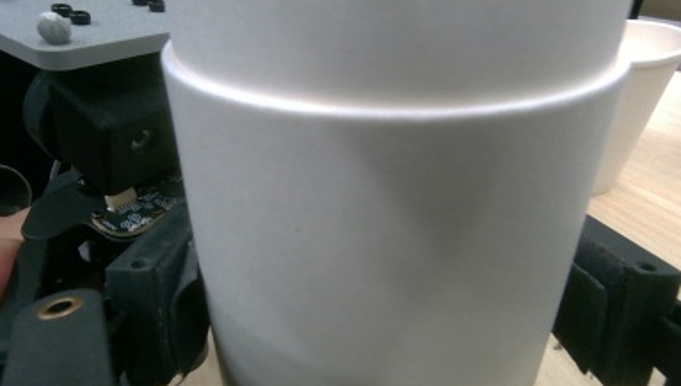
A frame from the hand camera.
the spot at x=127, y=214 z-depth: 4.3 inches
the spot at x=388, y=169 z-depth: 1.6 inches
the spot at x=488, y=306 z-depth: 2.1 inches
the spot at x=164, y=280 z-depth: 2.6 inches
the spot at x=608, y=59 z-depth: 1.8 inches
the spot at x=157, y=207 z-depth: 4.5 inches
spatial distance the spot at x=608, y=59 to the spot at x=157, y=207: 4.4 inches
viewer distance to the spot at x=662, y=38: 10.2 inches
